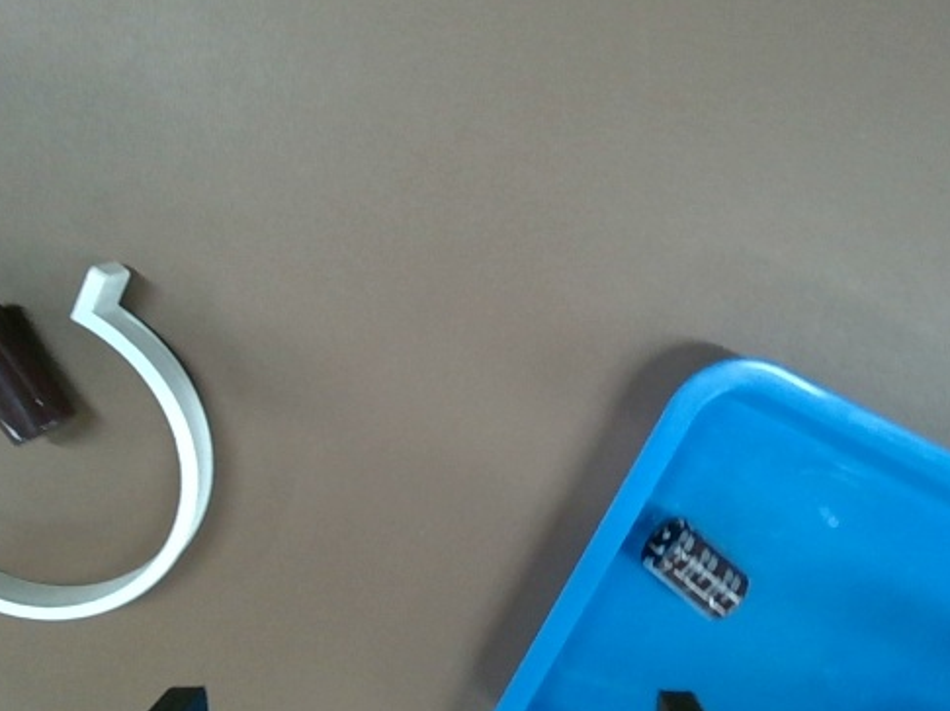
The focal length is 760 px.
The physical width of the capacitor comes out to 3cm.
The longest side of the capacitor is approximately 5cm.
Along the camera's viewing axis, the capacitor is 36cm out.
